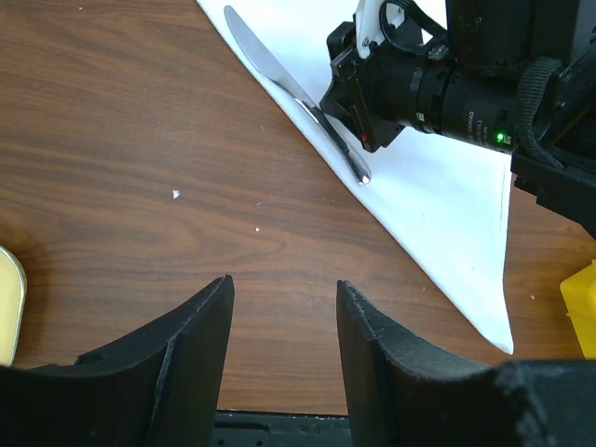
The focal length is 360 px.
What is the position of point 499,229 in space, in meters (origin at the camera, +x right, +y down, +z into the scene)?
(0.234, 0.004, 0.432)

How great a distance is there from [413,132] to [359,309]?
0.34 metres

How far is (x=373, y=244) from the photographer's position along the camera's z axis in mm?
403

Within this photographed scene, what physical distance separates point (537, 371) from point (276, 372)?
0.39 meters

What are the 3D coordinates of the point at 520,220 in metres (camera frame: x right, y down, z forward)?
(0.264, -0.008, 0.439)

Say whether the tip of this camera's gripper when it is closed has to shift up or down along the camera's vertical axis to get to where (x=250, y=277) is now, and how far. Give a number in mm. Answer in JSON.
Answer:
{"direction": "down", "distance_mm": 29}

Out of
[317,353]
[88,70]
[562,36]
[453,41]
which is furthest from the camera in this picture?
[317,353]

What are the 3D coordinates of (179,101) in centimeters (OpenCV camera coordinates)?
(-12.2, -12.2, 35.3)

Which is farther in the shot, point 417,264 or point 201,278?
point 417,264

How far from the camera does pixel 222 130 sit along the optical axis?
14.28 inches

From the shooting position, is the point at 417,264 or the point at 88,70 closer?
the point at 88,70

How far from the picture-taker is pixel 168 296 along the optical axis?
36.2 centimetres

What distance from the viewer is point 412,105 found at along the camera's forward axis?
0.812ft

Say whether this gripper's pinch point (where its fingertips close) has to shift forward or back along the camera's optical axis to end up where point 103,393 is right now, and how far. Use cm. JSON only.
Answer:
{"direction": "back", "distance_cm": 9.7}

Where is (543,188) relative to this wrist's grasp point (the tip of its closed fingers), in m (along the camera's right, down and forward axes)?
(0.133, -0.044, 0.040)

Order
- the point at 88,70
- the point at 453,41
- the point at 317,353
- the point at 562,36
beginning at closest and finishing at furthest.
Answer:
the point at 562,36
the point at 453,41
the point at 88,70
the point at 317,353

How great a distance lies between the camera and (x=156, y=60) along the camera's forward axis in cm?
34.6

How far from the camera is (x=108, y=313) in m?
0.35

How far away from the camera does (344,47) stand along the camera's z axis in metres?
0.25

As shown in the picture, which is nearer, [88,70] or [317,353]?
[88,70]

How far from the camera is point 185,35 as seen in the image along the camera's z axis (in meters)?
0.35

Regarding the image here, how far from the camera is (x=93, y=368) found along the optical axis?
6.3 centimetres

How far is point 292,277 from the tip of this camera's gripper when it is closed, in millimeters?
240

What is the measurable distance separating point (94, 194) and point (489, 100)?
0.34 metres

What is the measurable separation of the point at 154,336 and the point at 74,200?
31.5 centimetres

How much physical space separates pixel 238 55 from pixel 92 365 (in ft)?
1.16

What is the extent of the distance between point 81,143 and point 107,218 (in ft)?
0.24
